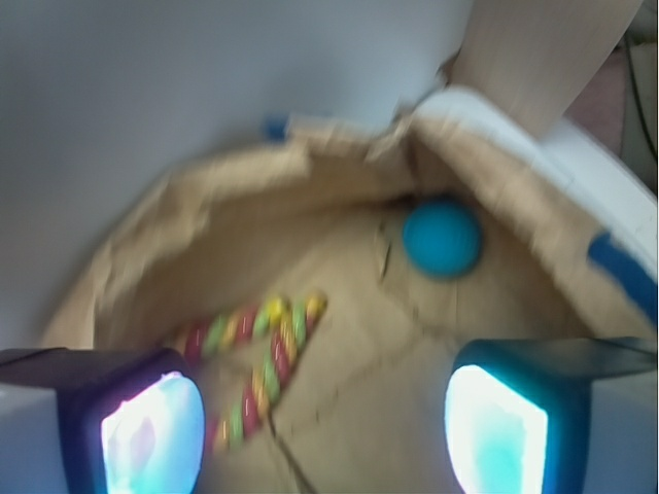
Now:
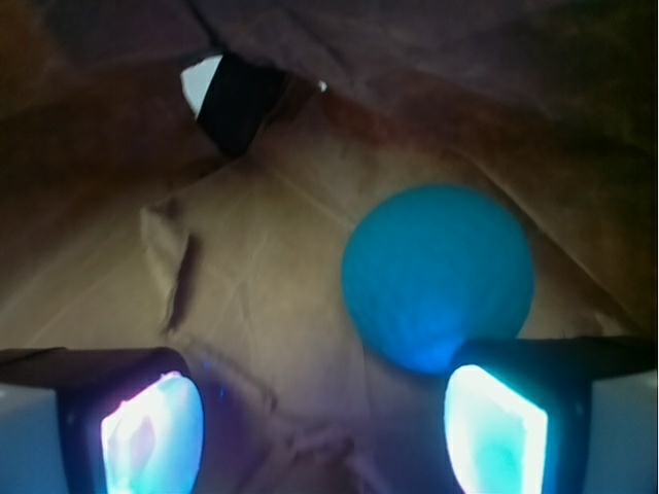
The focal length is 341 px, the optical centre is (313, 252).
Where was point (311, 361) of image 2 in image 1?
[433, 298]
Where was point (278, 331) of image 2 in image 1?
[420, 284]
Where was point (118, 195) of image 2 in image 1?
[351, 216]
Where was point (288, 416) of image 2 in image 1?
[422, 318]
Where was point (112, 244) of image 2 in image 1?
[348, 238]
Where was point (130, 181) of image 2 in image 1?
[356, 210]
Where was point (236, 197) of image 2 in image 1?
[404, 221]
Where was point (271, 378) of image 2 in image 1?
[416, 302]
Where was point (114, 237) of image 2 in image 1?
[349, 235]
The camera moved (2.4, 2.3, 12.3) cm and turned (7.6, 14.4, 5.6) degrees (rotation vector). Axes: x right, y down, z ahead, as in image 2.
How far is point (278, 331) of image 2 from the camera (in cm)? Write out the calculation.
In image 1: (420, 284)
Lens distortion: small
Without the rotation = (420, 284) rotated by (-7.6, -14.4, -5.6) degrees = (337, 322)
Parallax in x = 337 - 278 = 59 px
Pixels from centre = 337 - 313 = 24 px
Depth = (focal length × move right - pixels from centre × move ahead) / parallax = (341 × 2.4 - 24 × 12.3) / 59 = (818.4 - 295.2) / 59 = 523.2 / 59 = 8.9 cm
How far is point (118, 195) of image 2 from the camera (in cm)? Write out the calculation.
In image 1: (351, 216)
Lens distortion: small
Without the rotation = (351, 216) rotated by (-7.6, -14.4, -5.6) degrees = (263, 262)
Parallax in x = 263 - 118 = 145 px
Pixels from centre = 263 - 313 = -50 px
Depth = (focal length × move right - pixels from centre × move ahead) / parallax = (341 × 2.4 - (-50) × 12.3) / 145 = (818.4 - (-615)) / 145 = 1433.4 / 145 = 9.9 cm
